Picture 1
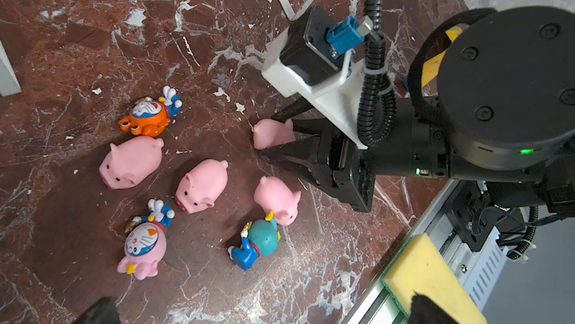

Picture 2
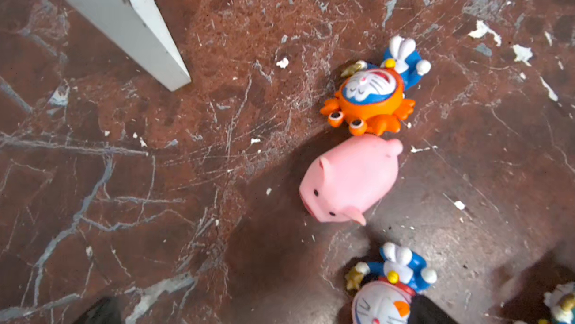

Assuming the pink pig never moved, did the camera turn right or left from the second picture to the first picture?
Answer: right
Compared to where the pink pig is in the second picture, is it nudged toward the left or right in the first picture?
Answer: left
